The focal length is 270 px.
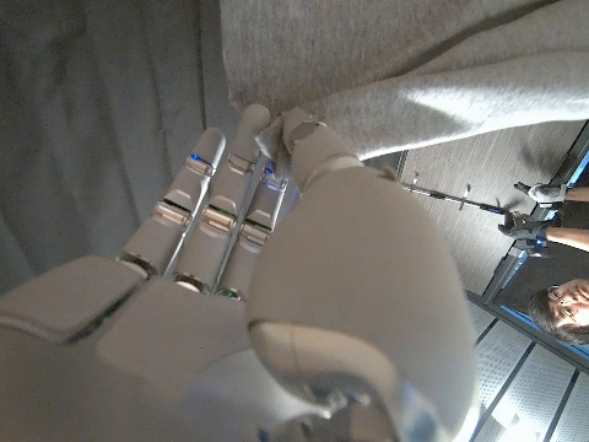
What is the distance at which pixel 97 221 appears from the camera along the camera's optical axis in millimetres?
506

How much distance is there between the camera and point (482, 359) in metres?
1.76

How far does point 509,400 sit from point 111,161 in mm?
2077

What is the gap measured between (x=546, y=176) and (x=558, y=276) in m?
0.55

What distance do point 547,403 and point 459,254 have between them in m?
0.81

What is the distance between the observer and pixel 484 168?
1.79 meters

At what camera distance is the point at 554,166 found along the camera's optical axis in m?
1.67

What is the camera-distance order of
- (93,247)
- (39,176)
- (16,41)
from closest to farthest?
(16,41) < (39,176) < (93,247)

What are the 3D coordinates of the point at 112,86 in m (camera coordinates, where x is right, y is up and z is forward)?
(-0.321, 0.218, 0.442)

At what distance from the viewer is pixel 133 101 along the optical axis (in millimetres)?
471

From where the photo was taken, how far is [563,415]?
1562mm

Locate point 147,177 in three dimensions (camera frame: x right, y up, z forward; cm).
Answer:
(-31.1, 8.5, 53.7)

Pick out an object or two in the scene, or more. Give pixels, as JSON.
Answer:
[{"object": "cloth", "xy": [422, 74]}]

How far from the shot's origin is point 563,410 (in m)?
1.58

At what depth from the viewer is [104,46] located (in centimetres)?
41.5

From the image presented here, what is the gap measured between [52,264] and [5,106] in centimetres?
27.6

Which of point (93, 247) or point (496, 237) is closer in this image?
point (93, 247)

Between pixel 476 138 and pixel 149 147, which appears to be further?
pixel 476 138
